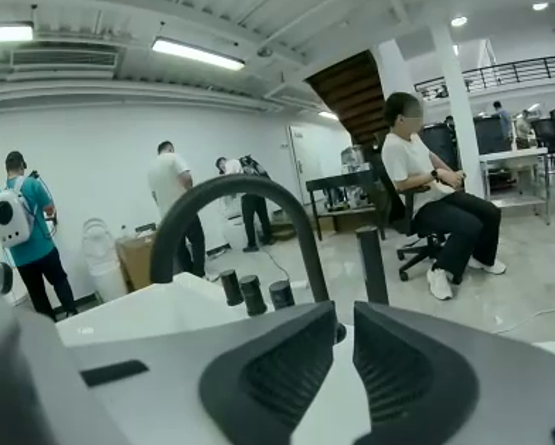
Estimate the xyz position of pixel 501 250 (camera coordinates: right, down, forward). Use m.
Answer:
(1.821, 0.301, 1.156)

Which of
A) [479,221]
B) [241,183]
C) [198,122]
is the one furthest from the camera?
[198,122]

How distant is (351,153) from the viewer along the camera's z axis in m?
3.895

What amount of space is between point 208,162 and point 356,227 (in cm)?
276.3

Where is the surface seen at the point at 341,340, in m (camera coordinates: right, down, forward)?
(0.098, 0.204, 0.333)

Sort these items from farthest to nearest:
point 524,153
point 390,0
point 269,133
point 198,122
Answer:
point 269,133 → point 198,122 → point 390,0 → point 524,153

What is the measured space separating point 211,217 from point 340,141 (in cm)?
403.9

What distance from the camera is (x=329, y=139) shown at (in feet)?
17.699

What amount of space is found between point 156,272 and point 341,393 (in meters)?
0.358

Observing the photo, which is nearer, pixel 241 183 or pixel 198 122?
pixel 241 183

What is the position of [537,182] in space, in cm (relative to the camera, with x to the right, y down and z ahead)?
(275.0, -36.8, 118.8)

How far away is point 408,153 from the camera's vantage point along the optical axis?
1.012 m

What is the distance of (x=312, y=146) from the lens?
16.975 ft

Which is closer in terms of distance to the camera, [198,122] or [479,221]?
[479,221]

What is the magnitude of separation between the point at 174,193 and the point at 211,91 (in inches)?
79.49

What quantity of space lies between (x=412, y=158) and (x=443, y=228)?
1.521ft

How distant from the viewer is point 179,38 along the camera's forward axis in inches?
85.48

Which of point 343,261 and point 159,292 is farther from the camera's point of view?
point 343,261

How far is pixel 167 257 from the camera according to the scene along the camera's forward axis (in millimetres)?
204

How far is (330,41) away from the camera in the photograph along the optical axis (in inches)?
97.70

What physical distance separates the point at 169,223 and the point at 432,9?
11.246 feet

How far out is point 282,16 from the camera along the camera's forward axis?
1993mm

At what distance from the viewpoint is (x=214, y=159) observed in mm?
3867
